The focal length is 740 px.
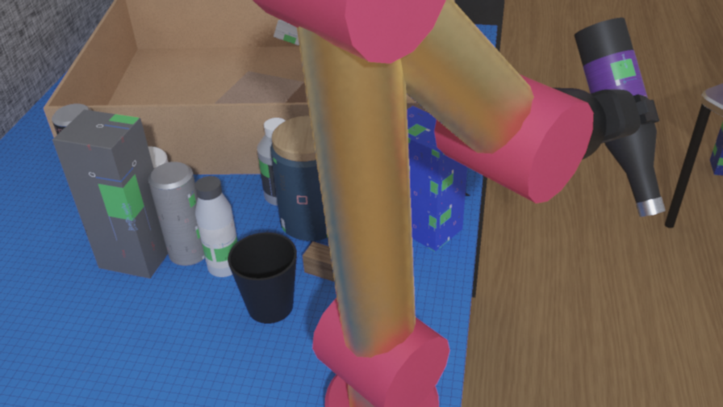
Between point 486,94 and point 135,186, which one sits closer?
point 486,94

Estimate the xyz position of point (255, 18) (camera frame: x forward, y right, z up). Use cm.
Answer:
(137.0, -19.7, 34.3)

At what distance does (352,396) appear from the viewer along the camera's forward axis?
28.35 inches

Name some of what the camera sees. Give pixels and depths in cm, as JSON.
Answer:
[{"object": "bottle", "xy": [622, 72], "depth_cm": 85.0}, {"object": "can", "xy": [177, 211], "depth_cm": 89.4}, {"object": "cup", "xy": [261, 263], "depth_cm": 89.1}, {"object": "box", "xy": [113, 190], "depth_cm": 85.3}]

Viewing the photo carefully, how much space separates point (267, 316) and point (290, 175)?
174 mm

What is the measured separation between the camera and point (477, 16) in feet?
4.980

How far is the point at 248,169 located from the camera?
1098 mm

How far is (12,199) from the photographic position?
1.075 m

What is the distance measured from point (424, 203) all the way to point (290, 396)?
0.291 metres

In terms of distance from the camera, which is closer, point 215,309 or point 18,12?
point 215,309

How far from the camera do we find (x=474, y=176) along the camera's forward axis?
1.082 meters

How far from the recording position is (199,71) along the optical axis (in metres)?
1.341

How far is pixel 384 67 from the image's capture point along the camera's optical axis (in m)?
0.461

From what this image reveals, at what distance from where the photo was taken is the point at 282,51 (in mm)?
1390

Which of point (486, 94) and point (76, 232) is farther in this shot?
point (76, 232)

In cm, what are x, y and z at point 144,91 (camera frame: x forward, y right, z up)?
(129.2, -38.0, 19.6)

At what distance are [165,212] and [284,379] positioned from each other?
253 mm

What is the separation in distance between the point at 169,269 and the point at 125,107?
0.248m
